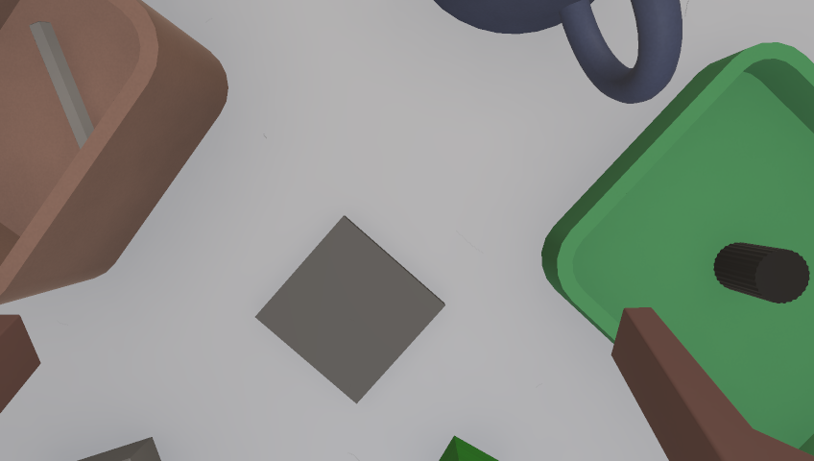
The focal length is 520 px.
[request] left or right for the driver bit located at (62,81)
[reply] left
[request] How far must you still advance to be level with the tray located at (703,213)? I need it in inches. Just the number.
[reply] 3.6
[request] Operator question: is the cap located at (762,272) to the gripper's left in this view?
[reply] no
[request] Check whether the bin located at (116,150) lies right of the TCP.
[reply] no
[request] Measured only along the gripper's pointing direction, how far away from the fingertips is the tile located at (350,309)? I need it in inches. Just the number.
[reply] 3.2
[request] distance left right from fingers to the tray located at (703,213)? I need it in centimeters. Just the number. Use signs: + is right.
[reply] 12.5
